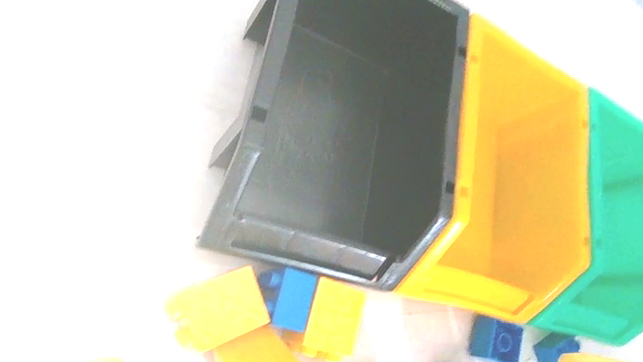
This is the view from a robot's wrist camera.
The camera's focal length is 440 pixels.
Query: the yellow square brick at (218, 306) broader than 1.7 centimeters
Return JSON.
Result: {"estimate": true}
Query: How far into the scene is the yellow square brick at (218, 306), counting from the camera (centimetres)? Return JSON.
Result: {"estimate_cm": 21.6}
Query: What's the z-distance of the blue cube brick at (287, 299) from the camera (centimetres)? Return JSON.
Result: {"estimate_cm": 23.5}
